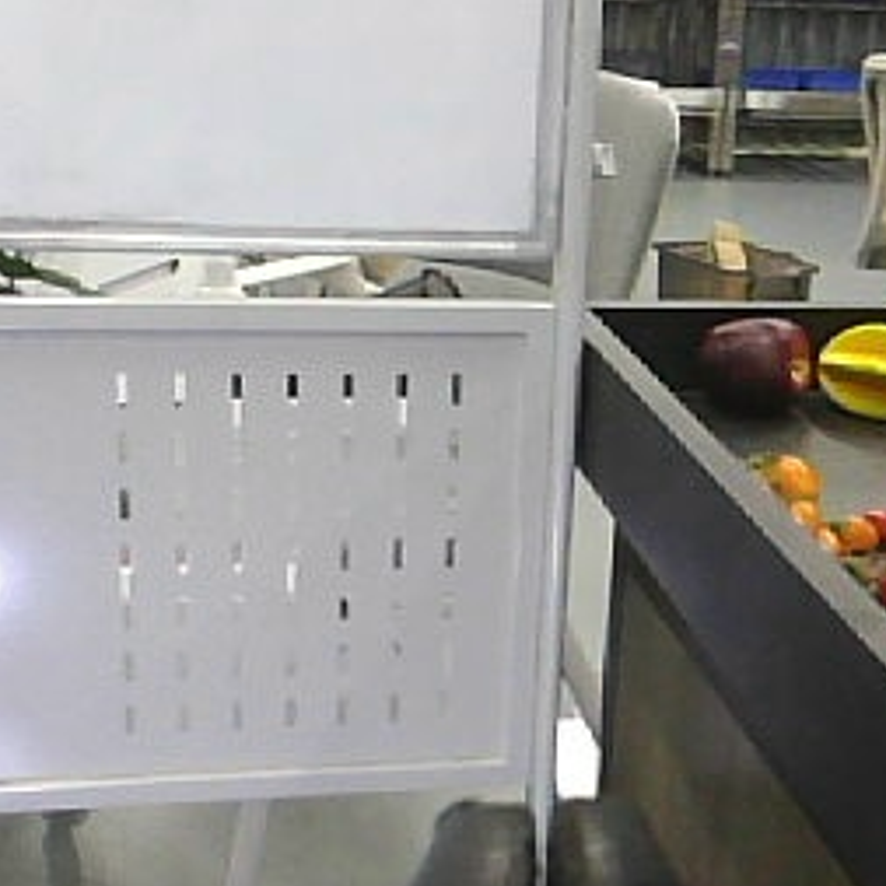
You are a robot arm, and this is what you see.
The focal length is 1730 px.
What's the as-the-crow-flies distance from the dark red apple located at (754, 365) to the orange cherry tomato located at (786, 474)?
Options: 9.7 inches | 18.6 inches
9.7 inches
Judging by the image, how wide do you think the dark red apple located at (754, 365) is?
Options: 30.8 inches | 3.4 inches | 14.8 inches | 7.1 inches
3.4 inches
